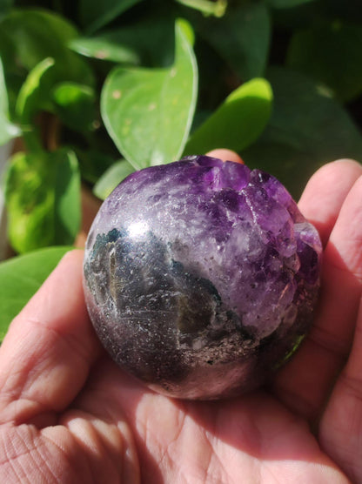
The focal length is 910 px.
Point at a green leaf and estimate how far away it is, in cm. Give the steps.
Pixel: (151, 107)
Endpoints: (127, 159), (181, 23)
Apparent size = √((181 − 127)² + (159 − 23)²) = 146 px
Actual size ≈ 4.7 cm
Depth = focal length × actual size / apparent size = 910 × 4.7 / 146 = 29.3 cm
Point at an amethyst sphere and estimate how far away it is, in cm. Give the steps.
Pixel: (201, 276)
Endpoints: (191, 157), (211, 398)
Apparent size = √((211 − 191)² + (398 − 157)²) = 242 px
Actual size ≈ 6.5 cm
Depth = focal length × actual size / apparent size = 910 × 6.5 / 242 = 24.4 cm
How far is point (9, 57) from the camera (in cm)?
35.8
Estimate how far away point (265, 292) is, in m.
0.24
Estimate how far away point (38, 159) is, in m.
0.35
